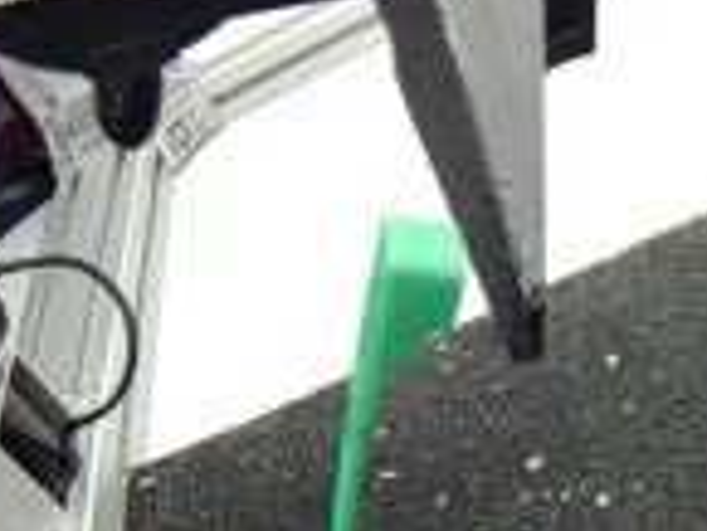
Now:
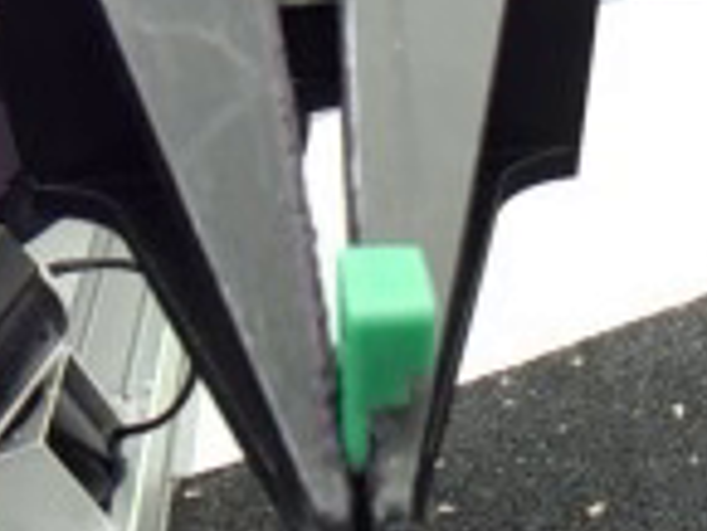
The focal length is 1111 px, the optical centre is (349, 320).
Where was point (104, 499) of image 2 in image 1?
[59, 493]
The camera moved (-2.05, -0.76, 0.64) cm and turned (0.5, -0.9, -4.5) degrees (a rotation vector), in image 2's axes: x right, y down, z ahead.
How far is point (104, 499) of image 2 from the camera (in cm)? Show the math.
In image 1: (59, 493)
Lens distortion: too large to triangulate
Estimated depth ~ 48.2 cm
